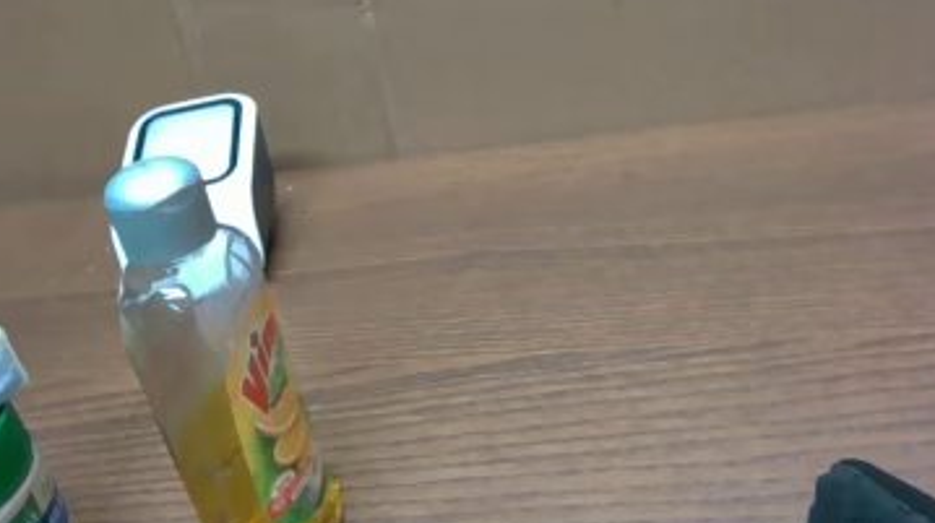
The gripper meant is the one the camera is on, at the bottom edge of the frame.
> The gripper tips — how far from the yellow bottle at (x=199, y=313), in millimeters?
Distance is 186 mm.
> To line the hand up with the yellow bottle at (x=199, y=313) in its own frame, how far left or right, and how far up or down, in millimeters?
Move the gripper 68 mm to the left and 75 mm down.
